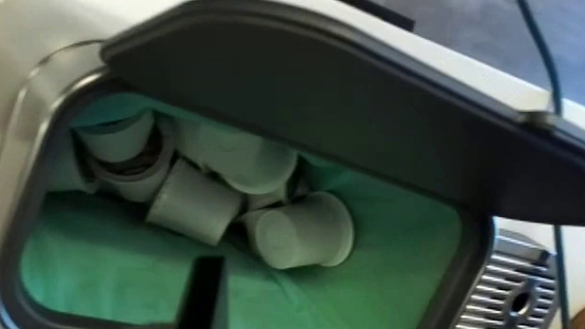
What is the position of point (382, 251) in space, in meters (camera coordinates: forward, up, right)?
(0.412, -0.052, 0.053)

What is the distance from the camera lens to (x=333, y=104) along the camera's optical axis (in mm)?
219

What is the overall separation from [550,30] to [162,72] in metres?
1.763

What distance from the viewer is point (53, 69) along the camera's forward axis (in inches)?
10.27

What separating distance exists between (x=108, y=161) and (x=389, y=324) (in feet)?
0.589

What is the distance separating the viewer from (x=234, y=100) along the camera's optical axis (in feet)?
0.785

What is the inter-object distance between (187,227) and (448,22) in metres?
1.366

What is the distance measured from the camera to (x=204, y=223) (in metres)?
0.415

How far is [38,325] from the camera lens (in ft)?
0.870

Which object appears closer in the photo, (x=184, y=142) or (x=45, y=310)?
(x=45, y=310)

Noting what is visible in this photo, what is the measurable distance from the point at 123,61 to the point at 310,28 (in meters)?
0.079

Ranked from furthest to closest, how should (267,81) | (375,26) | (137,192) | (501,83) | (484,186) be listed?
(501,83) > (375,26) > (137,192) > (484,186) > (267,81)

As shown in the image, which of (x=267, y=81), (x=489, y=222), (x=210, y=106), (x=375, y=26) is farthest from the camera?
(x=375, y=26)

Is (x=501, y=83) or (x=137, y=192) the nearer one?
(x=137, y=192)

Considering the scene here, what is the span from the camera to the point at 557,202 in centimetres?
28.1

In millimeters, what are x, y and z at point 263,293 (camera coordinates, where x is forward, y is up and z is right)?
(401, -75, -17)

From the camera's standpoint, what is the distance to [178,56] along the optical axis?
205 mm

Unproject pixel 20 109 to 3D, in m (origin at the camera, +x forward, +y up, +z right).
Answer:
(0.265, 0.021, -0.103)

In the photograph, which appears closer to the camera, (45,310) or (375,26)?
(45,310)

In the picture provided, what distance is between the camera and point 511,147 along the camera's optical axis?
0.725ft

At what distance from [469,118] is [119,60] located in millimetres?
108

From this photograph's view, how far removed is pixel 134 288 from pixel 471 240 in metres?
0.173

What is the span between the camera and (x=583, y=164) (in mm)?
221
